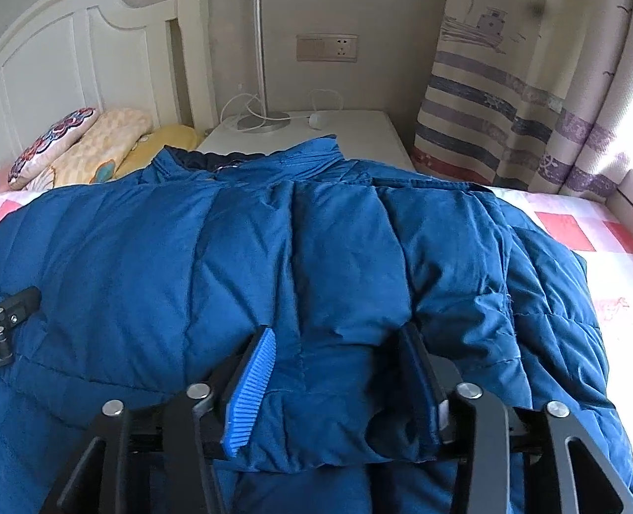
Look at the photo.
The spot at pixel (225, 141) and the spot at pixel (344, 341) differ in depth, and the closer of them is the spot at pixel (344, 341).
Comparing how far the spot at pixel (161, 151) and the spot at pixel (511, 252) are from the camera, the nearer is the spot at pixel (511, 252).
The direct distance between the spot at pixel (337, 229) and the spot at pixel (161, 151) works out to 0.251 m.
The image puts the spot at pixel (303, 266) at a depth of 0.130 m.
As the crow flies, the spot at pixel (225, 141) to the spot at pixel (425, 41) is 0.641 m.
The spot at pixel (337, 229) appears at a camera distance of 0.138 m.
Relative to the camera, the spot at pixel (425, 41) sits at a depth of 0.692 m.
A straight line from the spot at pixel (303, 266) to the spot at pixel (511, 252) would be 0.109 m long.
